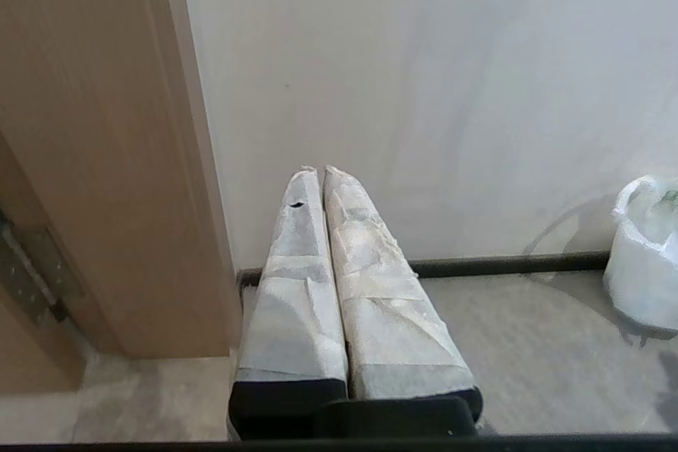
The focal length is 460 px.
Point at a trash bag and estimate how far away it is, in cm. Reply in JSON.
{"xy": [666, 263], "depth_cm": 66.5}
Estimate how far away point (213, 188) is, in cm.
58.4
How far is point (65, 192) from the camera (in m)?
0.520
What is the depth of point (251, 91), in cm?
61.7
